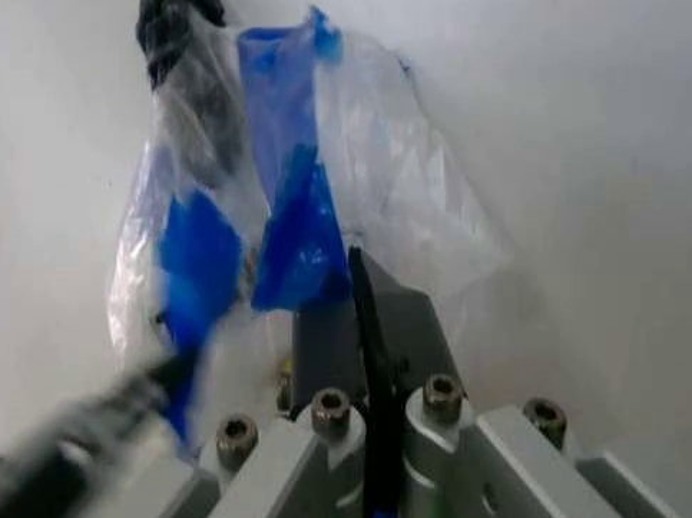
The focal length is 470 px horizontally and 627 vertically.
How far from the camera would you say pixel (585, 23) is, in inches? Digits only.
12

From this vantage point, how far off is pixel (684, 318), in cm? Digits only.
35

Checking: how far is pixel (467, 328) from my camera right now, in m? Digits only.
0.38

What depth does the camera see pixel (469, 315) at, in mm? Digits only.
373

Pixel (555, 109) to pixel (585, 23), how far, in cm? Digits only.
4

